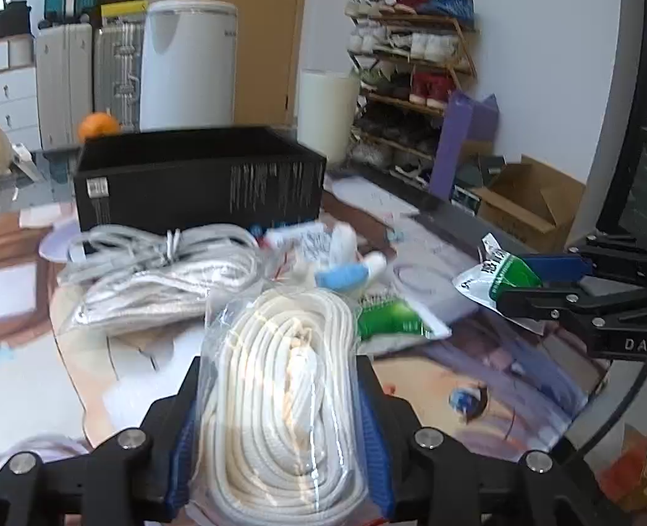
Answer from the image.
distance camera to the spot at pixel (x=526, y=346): 23 centimetres.
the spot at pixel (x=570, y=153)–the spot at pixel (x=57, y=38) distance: 234 centimetres.
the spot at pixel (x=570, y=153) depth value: 129 centimetres.
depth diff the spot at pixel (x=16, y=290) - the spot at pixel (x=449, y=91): -127 centimetres.
